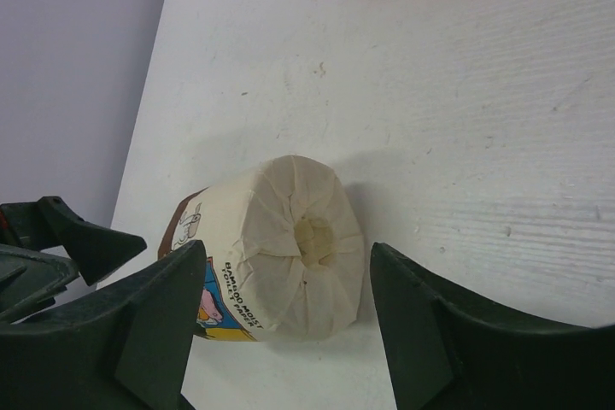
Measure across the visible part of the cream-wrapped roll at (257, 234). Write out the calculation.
True size ≈ 10.4 cm
Edges: (233, 179), (302, 338)
Size in pixels = sqrt((302 - 233)^2 + (338 - 179)^2) = 173 px
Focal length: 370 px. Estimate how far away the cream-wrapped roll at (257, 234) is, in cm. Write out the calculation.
Distance = focal length * true size / size in pixels = 370 * 10.4 / 173 = 22.2 cm
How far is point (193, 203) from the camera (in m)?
0.26
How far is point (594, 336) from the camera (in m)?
0.04
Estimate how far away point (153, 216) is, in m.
0.57
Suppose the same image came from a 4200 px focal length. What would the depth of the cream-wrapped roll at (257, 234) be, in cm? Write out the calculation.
Distance = focal length * true size / size in pixels = 4200 * 10.4 / 173 = 252.5 cm
